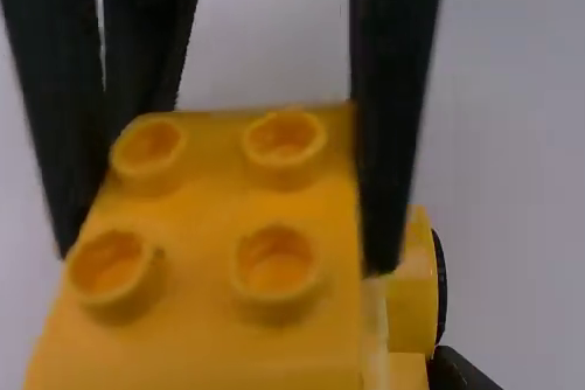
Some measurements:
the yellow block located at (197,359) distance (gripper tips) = 5.8 centimetres
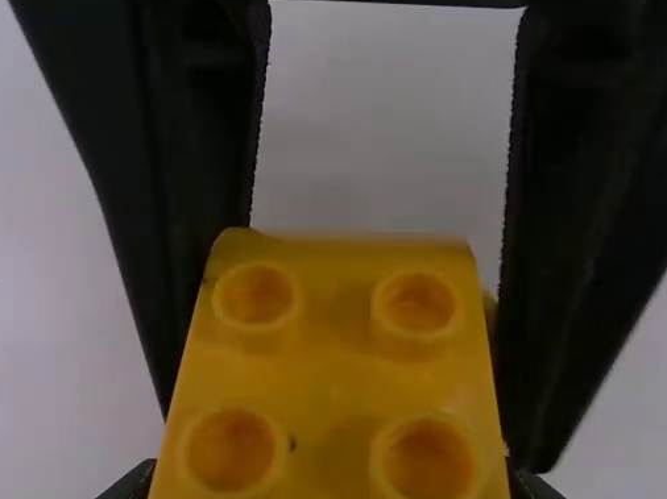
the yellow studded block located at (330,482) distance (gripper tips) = 4.8 centimetres
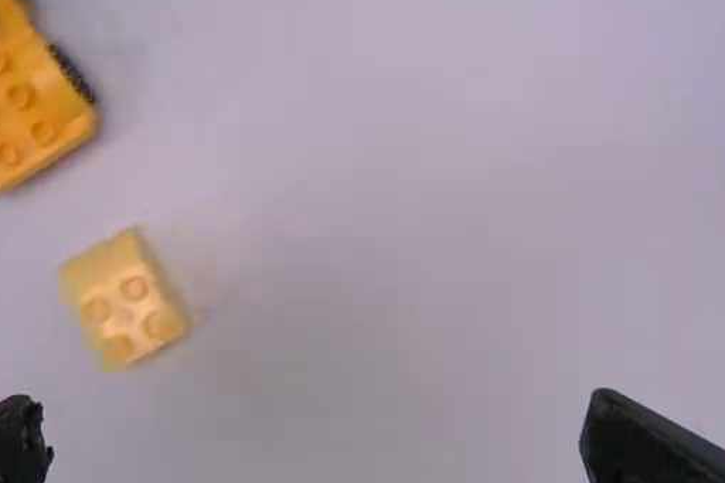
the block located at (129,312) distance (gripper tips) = 12.6 centimetres
